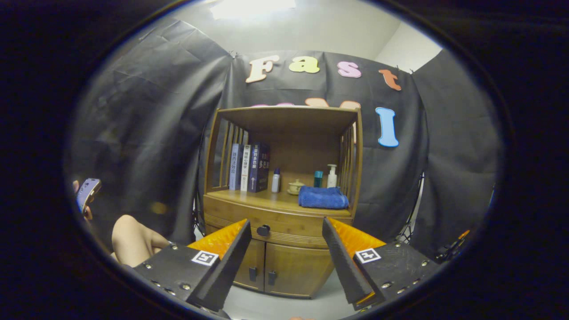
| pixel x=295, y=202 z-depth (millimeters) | 558 |
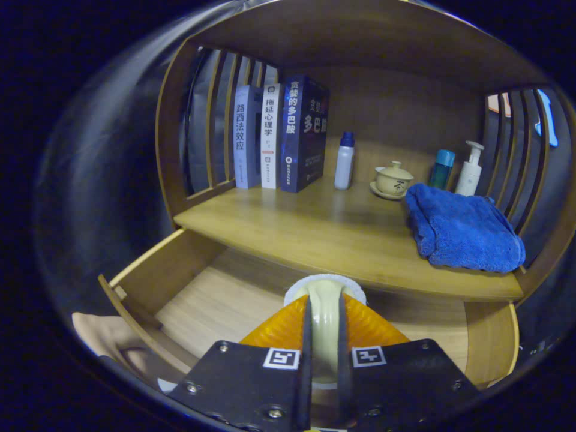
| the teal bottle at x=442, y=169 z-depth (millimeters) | 292 |
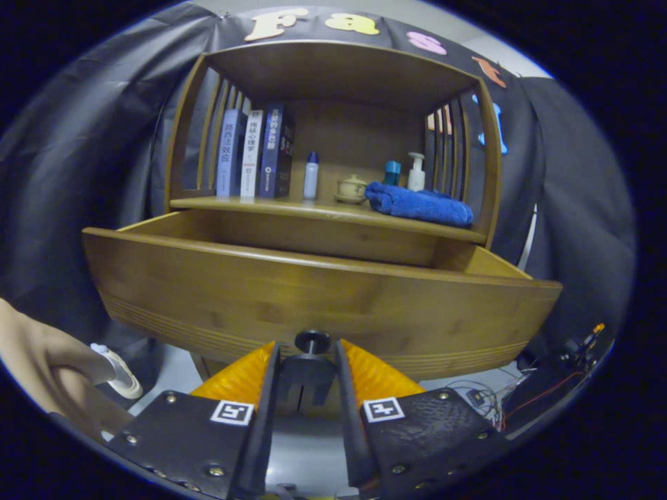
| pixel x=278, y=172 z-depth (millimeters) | 498 |
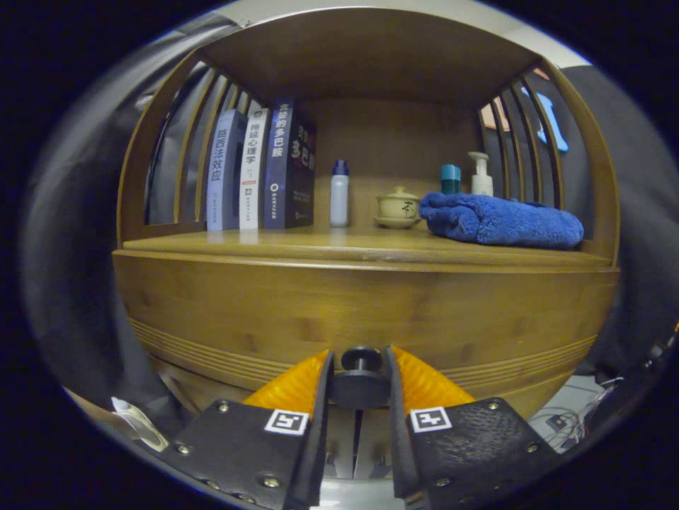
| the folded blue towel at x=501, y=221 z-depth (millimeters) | 170 |
